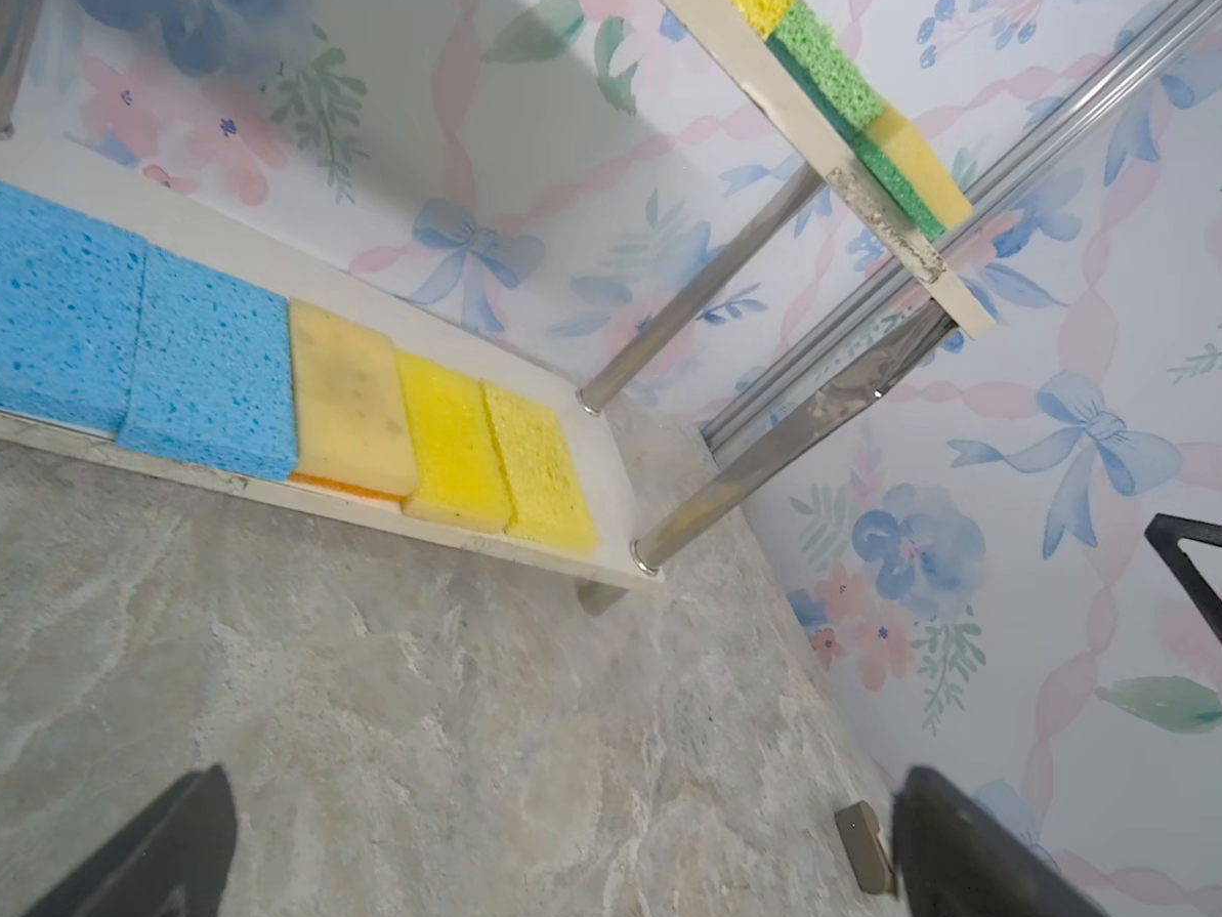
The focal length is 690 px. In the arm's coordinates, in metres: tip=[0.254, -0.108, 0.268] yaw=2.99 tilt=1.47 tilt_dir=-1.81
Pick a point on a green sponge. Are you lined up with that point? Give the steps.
Green sponge: at (805, 43)
Spot straight below the gripper: below the image
Offset right in the image ≈ 0.043 m
Offset up in the image ≈ 0.245 m
Image right, in the arm's axes = (cos(yaw), sin(yaw)) = (cos(2.99), sin(2.99)) = (-0.989, 0.151)
Image up, in the arm's axes = (-sin(yaw), cos(yaw)) = (-0.151, -0.989)
Move = offset right · image right + offset up · image up = 0.043 · (-0.989, 0.151) + 0.245 · (-0.151, -0.989) = (-0.080, -0.236) m
Target = tip + move = (0.254, -0.108) + (-0.080, -0.236) = (0.174, -0.344) m
Distance to move = √((-0.080)² + (-0.236)²) = 0.249 m
Lined up (within 0.02 m)? 0.249 ≥ 0.02, so no
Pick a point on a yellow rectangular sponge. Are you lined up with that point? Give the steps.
Yellow rectangular sponge: at (464, 491)
Spot straight below the gripper: below the image
Offset right in the image ≈ 0.067 m
Offset up in the image ≈ 0.267 m
Image right, in the arm's axes = (cos(yaw), sin(yaw)) = (cos(2.99), sin(2.99)) = (-0.989, 0.151)
Image up, in the arm's axes = (-sin(yaw), cos(yaw)) = (-0.151, -0.989)
Move = offset right · image right + offset up · image up = 0.067 · (-0.989, 0.151) + 0.267 · (-0.151, -0.989) = (-0.107, -0.254) m
Target = tip + move = (0.254, -0.108) + (-0.107, -0.254) = (0.147, -0.362) m
Distance to move = √((-0.107)² + (-0.254)²) = 0.276 m
Lined up (within 0.02 m)? 0.276 ≥ 0.02, so no
